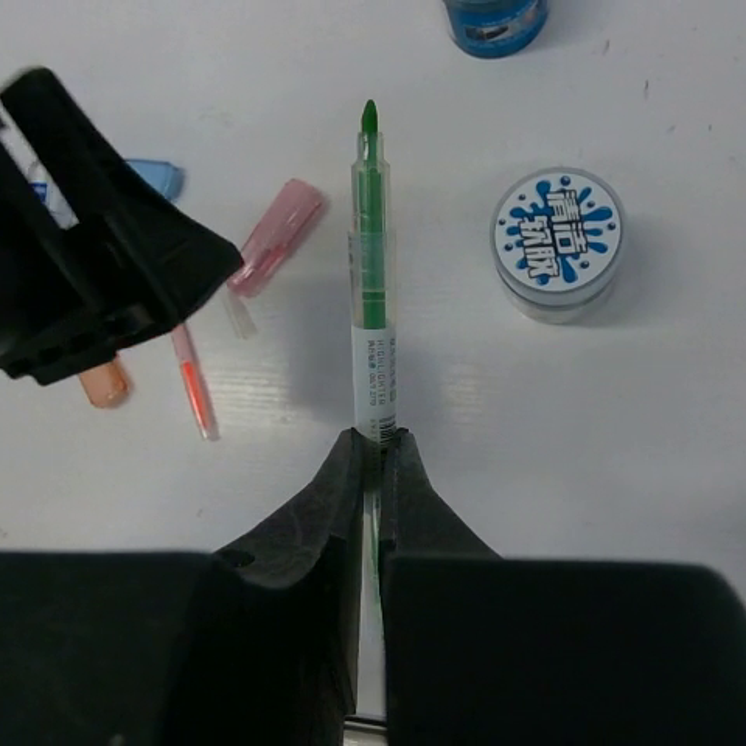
Question: Report the depth value at the green pen. Reply in plain English.
Answer: I'd estimate 0.126 m.

Question: Estimate the pink cap's real width, not how big it looks in the image. Reply in plain English.
Answer: Probably around 0.029 m.

Question: How much length does the pink cap have? Reply in plain English.
Answer: close to 0.084 m

